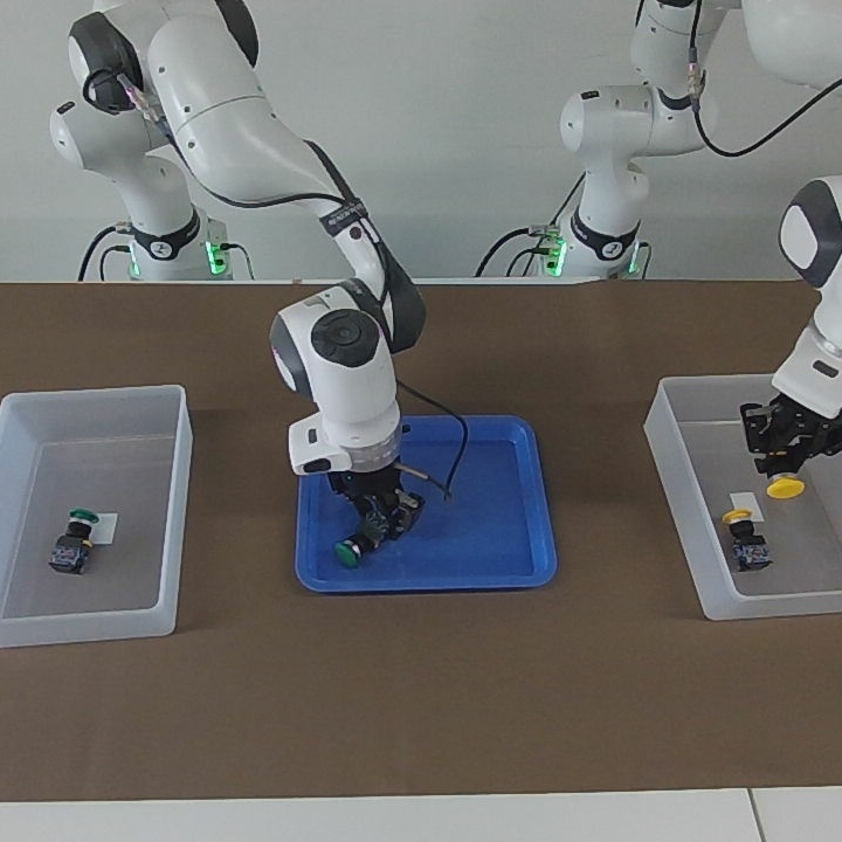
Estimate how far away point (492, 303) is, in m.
1.226
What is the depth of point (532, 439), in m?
1.035
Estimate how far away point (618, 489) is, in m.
1.014
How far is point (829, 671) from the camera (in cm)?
87.1
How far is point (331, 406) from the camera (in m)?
0.736
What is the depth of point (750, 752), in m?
0.812
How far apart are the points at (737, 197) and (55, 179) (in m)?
1.755
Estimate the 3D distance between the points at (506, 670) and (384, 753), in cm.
17.4
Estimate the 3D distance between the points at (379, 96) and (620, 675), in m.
1.333
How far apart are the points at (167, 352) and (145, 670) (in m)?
0.503
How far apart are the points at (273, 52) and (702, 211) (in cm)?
118.5
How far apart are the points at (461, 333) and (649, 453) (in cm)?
35.1
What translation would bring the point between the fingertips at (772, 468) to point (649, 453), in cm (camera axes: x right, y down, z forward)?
-7.9, -1.0, 18.7
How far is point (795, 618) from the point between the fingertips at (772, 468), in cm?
20.8
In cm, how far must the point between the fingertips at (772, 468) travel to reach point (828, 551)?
21.3
